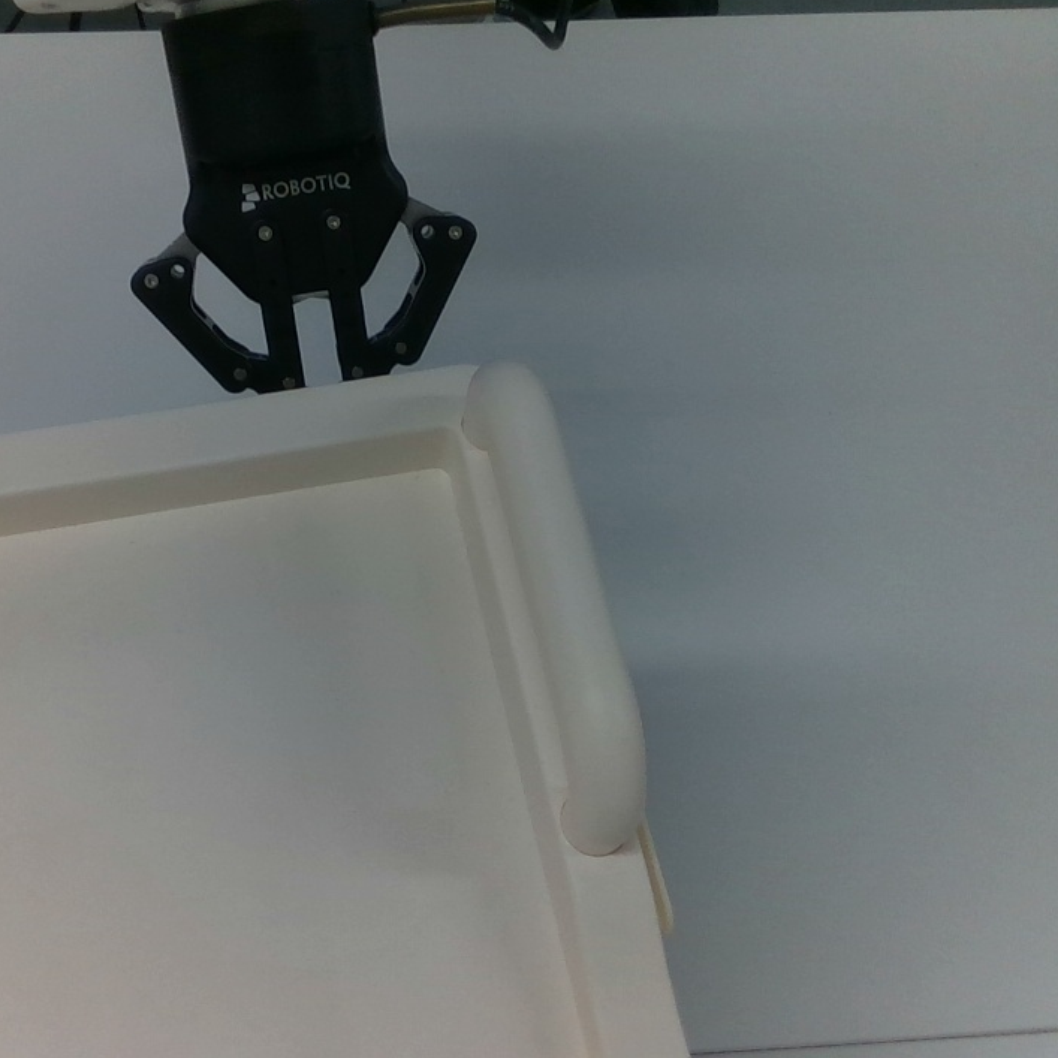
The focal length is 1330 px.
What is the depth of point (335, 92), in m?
0.458
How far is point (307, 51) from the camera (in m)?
0.450
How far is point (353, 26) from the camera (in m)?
0.463
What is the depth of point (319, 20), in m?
0.450
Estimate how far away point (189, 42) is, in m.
0.456
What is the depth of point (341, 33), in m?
0.457
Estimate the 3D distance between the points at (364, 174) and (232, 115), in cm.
5.6
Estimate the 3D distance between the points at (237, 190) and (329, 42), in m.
0.063
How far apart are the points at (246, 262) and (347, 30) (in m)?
0.089
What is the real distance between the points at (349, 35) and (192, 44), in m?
0.054
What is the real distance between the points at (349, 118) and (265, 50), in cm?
3.7
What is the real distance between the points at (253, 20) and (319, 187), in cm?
6.5
